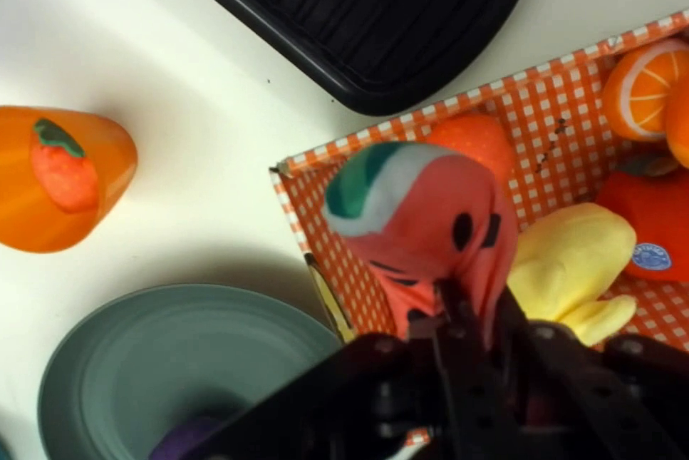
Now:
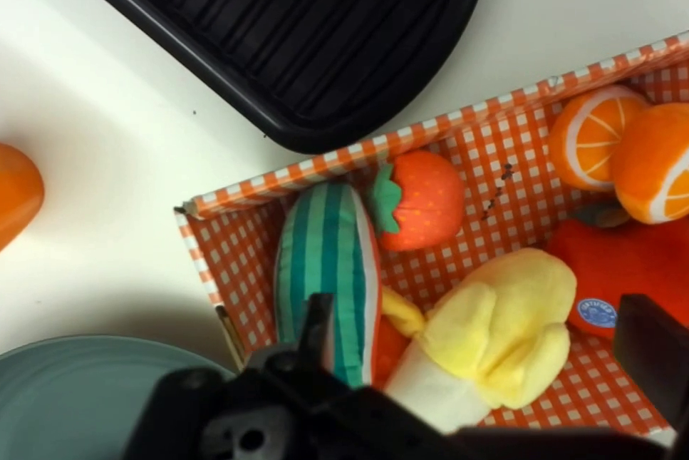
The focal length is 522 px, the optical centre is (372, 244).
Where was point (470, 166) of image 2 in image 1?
[525, 122]
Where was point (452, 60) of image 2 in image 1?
[508, 20]
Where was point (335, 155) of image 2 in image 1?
[411, 117]
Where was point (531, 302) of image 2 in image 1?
[587, 246]
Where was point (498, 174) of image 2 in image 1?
[551, 128]
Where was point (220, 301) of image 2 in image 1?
[308, 249]
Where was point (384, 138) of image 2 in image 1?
[455, 100]
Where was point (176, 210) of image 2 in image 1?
[271, 170]
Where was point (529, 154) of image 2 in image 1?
[582, 108]
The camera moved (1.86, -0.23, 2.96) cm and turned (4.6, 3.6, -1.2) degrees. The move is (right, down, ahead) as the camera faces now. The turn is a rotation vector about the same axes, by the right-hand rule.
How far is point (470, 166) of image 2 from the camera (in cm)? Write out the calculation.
In image 1: (525, 122)
Lens distortion: small
Without the rotation = (525, 122) rotated by (-4.6, -3.6, 1.2) degrees = (490, 170)
Parallax in x = 490 - 470 = 20 px
Pixels from centre = 490 - 372 = 118 px
Depth = (focal length * move right - pixels from centre * move ahead) / parallax = (522 * 1.86 - 118 * 2.96) / 20 = (970.92 - 349.28) / 20 = 621.64 / 20 = 31.1 cm
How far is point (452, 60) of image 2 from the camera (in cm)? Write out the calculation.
In image 1: (508, 20)
Lens distortion: small
Without the rotation = (508, 20) rotated by (-4.6, -3.6, 1.2) degrees = (474, 73)
Parallax in x = 474 - 452 = 22 px
Pixels from centre = 474 - 372 = 102 px
Depth = (focal length * move right - pixels from centre * move ahead) / parallax = (522 * 1.86 - 102 * 2.96) / 22 = (970.92 - 301.92) / 22 = 669 / 22 = 30.4 cm
